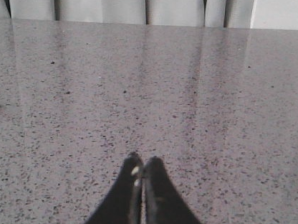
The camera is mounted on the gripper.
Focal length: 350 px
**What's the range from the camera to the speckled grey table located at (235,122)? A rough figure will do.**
13 inches

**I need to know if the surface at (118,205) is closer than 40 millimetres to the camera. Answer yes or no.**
no

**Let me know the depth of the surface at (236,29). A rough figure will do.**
25 inches

